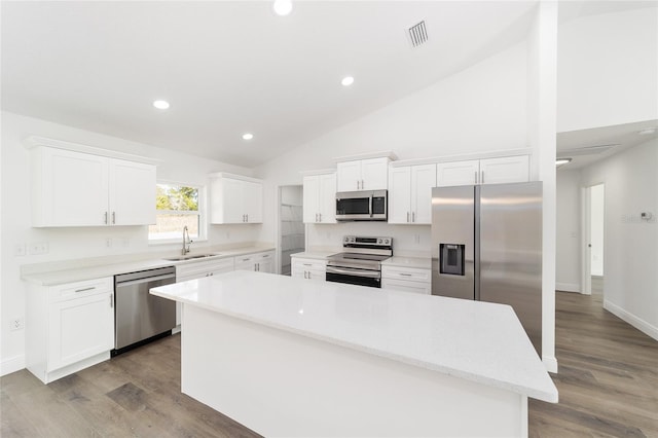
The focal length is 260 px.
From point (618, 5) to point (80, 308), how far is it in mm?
6215

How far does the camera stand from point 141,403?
209 centimetres

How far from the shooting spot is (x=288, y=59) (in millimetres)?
2547

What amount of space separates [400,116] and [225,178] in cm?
302

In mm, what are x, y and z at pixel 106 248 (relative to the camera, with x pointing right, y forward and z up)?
(-2730, 3166, -359)

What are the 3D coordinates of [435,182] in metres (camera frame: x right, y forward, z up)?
(1.33, 3.24, 0.46)

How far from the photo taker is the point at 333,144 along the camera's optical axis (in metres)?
4.46

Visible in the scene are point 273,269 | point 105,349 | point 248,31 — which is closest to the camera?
point 248,31

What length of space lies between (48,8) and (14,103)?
1349 mm

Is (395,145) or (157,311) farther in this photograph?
(395,145)

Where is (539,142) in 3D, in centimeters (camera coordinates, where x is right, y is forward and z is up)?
(210, 258, 77)

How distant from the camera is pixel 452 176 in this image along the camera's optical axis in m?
3.11

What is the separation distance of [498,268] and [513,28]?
261cm

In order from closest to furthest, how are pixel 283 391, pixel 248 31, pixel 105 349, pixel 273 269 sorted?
pixel 283 391 → pixel 248 31 → pixel 105 349 → pixel 273 269

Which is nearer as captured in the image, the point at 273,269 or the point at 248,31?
the point at 248,31

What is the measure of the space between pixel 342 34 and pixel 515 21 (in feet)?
6.24

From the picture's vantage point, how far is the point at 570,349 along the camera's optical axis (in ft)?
9.50

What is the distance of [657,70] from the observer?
2664 mm

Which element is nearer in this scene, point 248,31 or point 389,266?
point 248,31

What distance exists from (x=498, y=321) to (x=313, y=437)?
120 centimetres

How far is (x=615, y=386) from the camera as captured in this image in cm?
228

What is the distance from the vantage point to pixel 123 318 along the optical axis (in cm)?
280

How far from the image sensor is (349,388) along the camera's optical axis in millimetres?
1331
